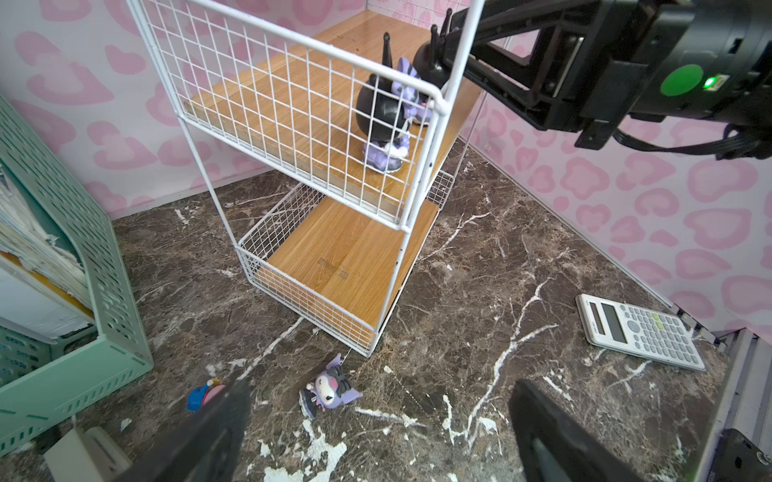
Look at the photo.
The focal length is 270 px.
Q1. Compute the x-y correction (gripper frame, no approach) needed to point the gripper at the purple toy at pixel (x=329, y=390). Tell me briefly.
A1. Go 2.1 inches to the left and 7.3 inches down.

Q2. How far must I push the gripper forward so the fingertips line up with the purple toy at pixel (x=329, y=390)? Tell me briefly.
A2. Looks like 5.2 inches.

